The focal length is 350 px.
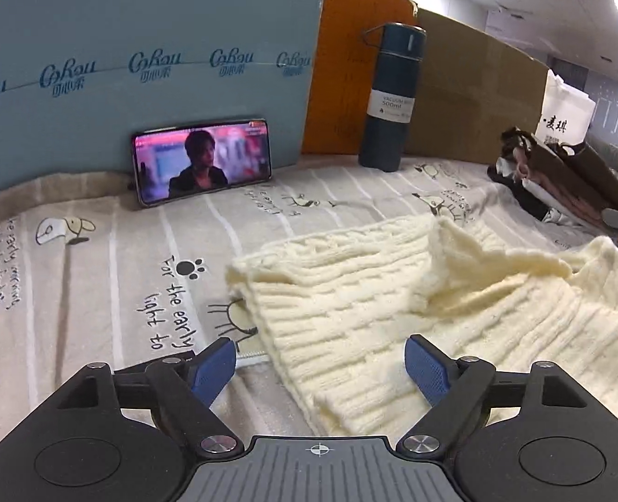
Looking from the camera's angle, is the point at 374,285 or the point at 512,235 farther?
the point at 512,235

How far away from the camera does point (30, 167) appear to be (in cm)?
23.9

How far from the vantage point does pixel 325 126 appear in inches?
20.68

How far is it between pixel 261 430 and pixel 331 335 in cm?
6.5

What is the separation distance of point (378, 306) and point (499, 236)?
0.230 metres

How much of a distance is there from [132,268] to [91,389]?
16.7 centimetres

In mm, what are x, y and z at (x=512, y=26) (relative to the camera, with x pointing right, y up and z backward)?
(3516, 4004, -4363)

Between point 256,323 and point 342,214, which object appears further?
point 342,214

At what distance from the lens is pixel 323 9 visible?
410 millimetres

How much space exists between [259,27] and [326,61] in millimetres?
157

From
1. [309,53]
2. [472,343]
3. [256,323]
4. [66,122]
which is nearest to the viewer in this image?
[472,343]

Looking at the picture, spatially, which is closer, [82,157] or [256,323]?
[256,323]

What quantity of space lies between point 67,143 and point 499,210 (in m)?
0.517

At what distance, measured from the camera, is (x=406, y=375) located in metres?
0.162

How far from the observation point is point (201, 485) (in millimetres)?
49

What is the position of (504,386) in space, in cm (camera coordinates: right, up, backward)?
(5.4, -3.8, -8.1)

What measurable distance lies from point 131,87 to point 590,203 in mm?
626

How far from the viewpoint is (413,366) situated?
4.92 inches

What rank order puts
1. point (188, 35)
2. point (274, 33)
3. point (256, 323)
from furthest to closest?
1. point (274, 33)
2. point (188, 35)
3. point (256, 323)

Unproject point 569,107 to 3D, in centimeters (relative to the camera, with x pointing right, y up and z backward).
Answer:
(70.2, 39.8, -68.7)

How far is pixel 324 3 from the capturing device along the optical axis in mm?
405

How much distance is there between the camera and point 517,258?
7.94 inches

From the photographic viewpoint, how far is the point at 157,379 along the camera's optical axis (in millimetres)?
82
